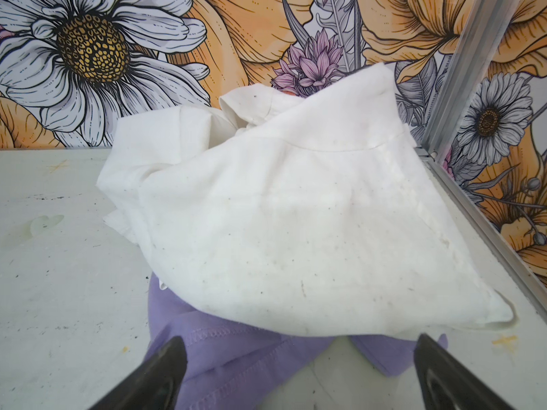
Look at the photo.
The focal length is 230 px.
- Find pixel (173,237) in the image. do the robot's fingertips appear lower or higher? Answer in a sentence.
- In the image, the robot's fingertips appear lower than pixel (173,237).
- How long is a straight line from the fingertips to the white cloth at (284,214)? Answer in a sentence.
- From the fingertips, the distance to the white cloth at (284,214) comes to 77 mm.
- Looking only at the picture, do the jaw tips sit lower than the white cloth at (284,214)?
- Yes.
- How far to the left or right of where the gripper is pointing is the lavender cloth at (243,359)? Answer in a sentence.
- Relative to the jaws, the side-to-side position of the lavender cloth at (243,359) is 34 mm left.
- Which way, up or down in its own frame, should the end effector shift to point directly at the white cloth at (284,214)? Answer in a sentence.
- In the gripper frame, pointing straight at the white cloth at (284,214) requires the gripper to move up.
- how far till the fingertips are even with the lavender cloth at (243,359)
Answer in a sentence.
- The axial distance from the jaws to the lavender cloth at (243,359) is 30 mm.
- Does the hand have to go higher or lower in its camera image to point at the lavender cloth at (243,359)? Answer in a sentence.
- To point straight at the lavender cloth at (243,359), the robot's hand shifts in its camera picture down.
